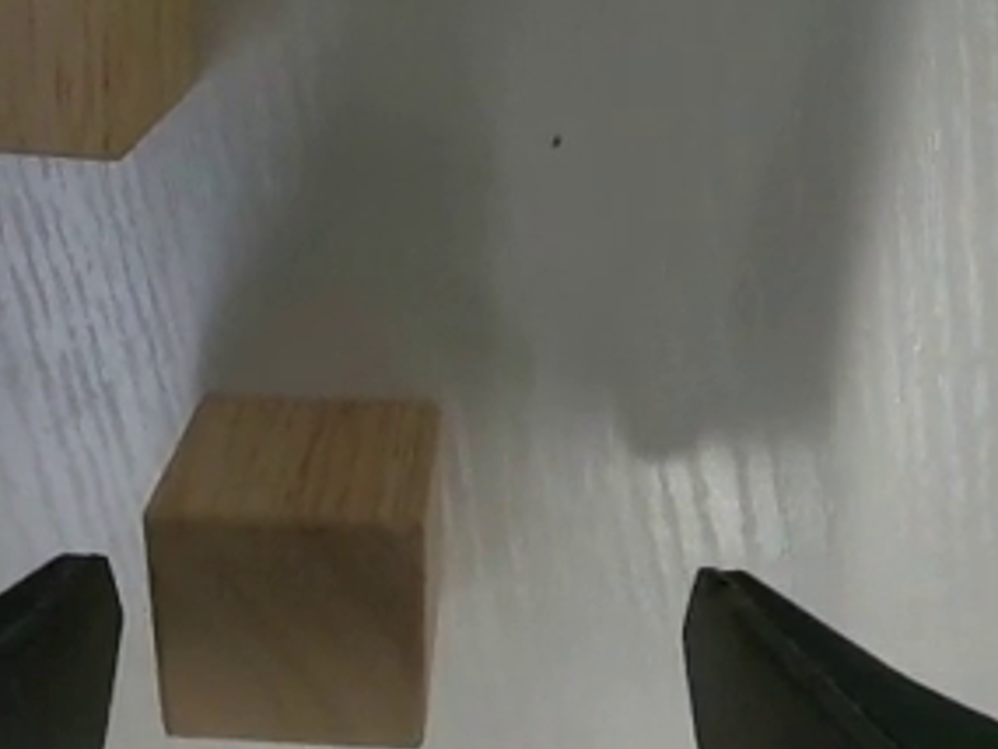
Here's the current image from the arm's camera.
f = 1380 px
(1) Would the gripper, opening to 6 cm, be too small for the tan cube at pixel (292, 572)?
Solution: no
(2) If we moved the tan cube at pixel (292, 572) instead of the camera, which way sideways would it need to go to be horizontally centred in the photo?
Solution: right
